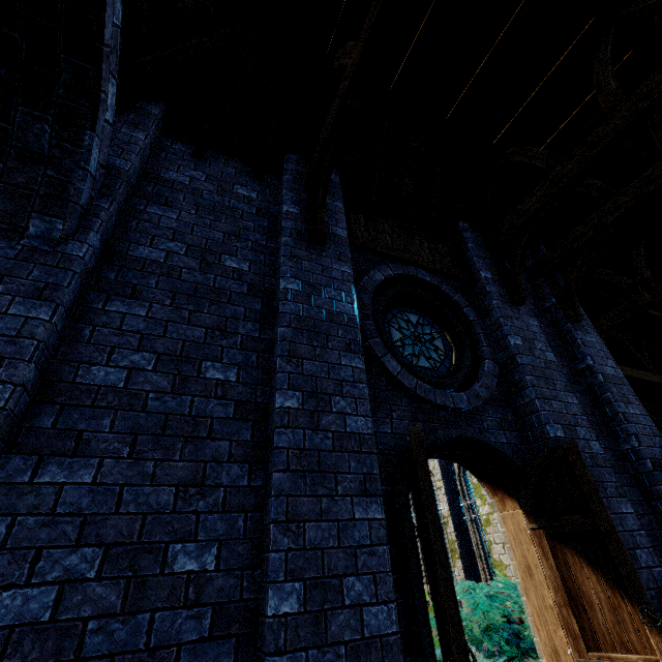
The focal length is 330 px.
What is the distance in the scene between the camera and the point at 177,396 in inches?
120

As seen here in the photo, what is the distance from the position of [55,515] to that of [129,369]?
1.17 metres

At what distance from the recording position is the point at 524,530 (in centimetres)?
407

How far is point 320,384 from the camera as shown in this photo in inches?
134

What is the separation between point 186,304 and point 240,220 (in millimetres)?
1693

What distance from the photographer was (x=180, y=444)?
9.31 ft

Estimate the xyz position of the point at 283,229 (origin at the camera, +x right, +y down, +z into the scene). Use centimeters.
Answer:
(-65, -140, 456)

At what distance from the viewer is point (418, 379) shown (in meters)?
4.60

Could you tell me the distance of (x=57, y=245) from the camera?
3043 millimetres

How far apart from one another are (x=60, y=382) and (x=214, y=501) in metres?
1.60

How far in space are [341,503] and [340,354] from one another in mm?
1506

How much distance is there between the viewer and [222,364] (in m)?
3.39

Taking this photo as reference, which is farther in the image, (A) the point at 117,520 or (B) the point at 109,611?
(A) the point at 117,520

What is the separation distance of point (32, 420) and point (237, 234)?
118 inches

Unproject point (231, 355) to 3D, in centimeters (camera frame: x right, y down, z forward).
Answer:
(-105, 26, 349)

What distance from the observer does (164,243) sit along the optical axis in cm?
393

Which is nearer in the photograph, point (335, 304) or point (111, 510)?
point (111, 510)

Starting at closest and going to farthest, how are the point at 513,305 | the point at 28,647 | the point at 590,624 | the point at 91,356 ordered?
the point at 28,647 → the point at 91,356 → the point at 590,624 → the point at 513,305

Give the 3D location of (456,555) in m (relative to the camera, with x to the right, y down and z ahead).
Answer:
(4.23, 7.58, 11.15)

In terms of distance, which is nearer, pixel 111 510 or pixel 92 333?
pixel 111 510

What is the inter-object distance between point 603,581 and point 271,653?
3504mm

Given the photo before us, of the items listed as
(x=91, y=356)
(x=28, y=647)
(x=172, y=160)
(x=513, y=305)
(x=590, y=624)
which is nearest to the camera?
(x=28, y=647)

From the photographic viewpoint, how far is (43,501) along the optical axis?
2.30m
